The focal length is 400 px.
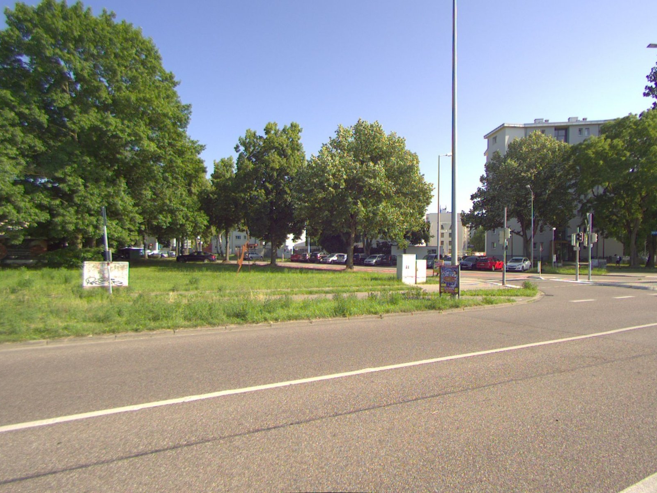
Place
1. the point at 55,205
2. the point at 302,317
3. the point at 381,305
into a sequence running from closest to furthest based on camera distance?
the point at 302,317 < the point at 381,305 < the point at 55,205

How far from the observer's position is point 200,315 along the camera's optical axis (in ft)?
28.7

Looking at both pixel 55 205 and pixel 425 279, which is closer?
pixel 425 279

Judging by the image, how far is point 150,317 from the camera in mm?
8440

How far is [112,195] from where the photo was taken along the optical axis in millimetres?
29830

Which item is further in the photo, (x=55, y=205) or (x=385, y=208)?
(x=55, y=205)

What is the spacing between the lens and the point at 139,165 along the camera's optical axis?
126 feet

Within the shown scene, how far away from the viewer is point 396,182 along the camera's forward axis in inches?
1174

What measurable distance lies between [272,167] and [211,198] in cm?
1055

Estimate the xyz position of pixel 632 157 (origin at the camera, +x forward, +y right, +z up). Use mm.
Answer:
(42791, 32451, 9166)

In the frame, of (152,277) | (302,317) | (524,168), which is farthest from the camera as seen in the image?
(524,168)

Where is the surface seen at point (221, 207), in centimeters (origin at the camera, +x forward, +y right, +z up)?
(4044, -1060, 376)

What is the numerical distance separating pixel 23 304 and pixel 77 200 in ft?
77.7

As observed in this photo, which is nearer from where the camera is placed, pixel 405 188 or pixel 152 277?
pixel 152 277

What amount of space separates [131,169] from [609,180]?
49.1m

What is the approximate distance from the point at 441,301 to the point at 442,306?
0.48 metres

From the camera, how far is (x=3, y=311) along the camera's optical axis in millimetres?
8263

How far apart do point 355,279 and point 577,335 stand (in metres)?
13.9

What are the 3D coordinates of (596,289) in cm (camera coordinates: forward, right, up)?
(1770, 1188, -183)

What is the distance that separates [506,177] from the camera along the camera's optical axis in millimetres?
55309

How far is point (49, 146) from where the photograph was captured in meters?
32.5

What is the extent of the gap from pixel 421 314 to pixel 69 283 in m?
13.4

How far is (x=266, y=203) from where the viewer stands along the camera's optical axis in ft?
125
